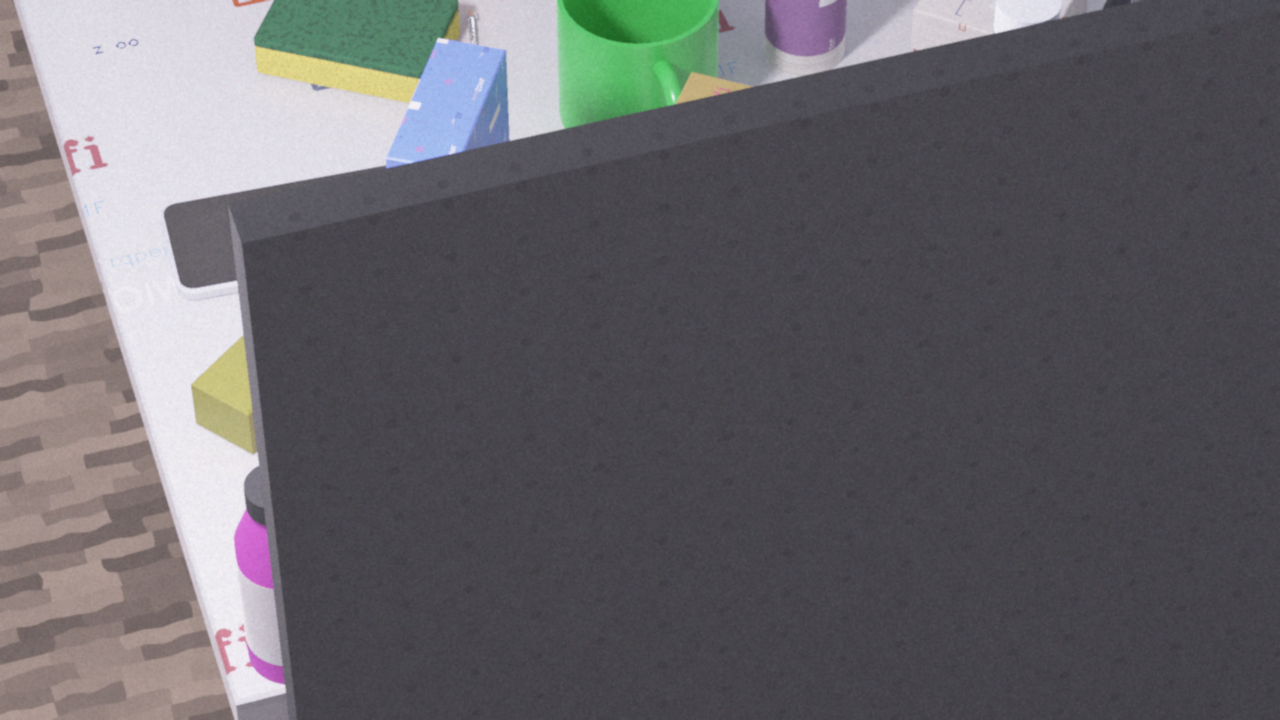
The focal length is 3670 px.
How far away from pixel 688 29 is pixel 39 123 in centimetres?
121.0

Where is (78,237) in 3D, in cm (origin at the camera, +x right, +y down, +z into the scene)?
(-47.0, -10.2, 306.6)

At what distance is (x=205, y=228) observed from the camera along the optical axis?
2006mm

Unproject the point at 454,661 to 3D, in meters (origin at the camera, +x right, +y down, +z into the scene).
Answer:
(-0.072, 0.116, 1.414)

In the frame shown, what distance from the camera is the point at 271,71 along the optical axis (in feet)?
6.880

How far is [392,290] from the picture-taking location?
125.8 cm

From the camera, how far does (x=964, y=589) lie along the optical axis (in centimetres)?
148.5

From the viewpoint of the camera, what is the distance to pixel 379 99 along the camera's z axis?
2.089 m

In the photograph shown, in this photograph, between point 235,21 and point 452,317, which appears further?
point 235,21

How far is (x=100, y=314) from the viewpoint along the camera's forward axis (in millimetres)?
3006

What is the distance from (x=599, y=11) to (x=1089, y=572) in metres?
0.674

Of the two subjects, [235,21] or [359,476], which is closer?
[359,476]

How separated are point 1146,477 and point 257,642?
51.0 cm

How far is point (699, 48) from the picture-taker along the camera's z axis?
2011 mm

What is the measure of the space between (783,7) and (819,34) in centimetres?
2.7

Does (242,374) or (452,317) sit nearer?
(452,317)

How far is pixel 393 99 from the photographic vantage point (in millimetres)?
2085

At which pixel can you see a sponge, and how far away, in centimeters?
(354, 42), 208.1 centimeters
